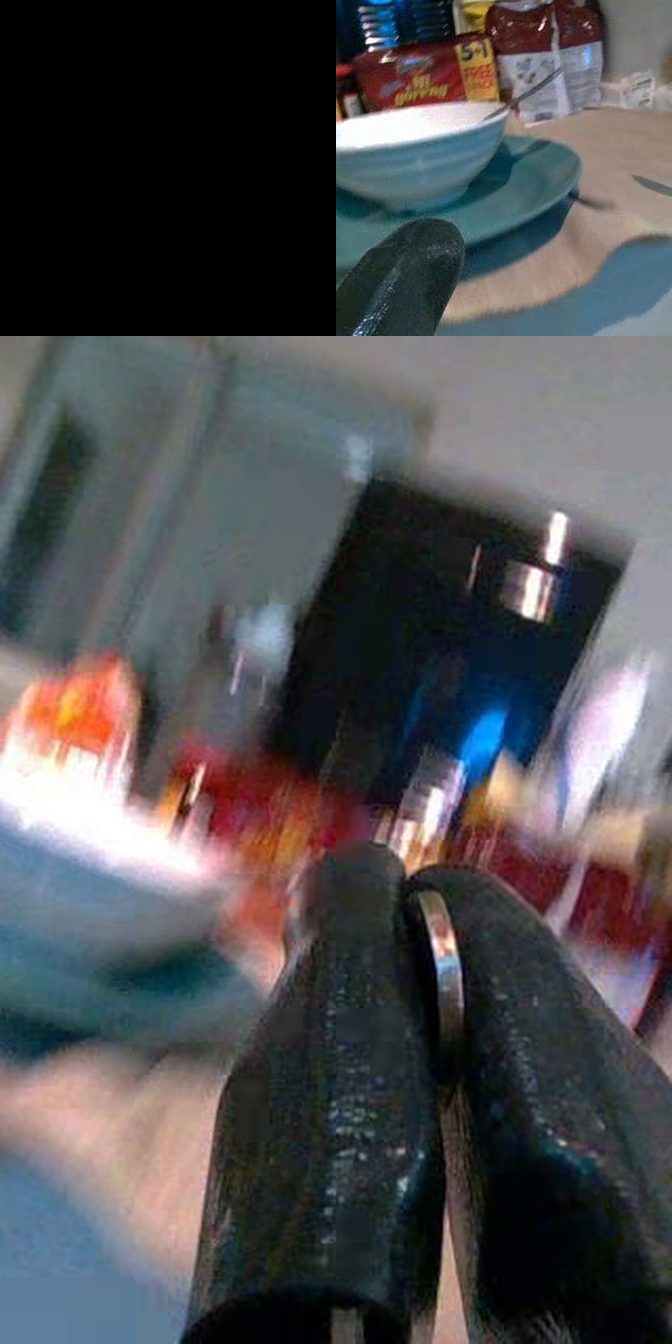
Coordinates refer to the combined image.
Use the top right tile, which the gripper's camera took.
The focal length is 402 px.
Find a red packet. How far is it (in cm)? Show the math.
Location: (423, 69)
Edge pixels: (357, 78), (495, 66)
Size in pixels = √((495 - 357)² + (78 - 66)²) = 139 px
Physical size ≈ 17.7 cm
Depth = focal length × physical size / size in pixels = 402 × 17.7 / 139 = 51.2 cm
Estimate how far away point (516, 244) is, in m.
0.25
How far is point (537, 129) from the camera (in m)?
0.54
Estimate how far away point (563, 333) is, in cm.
30.1
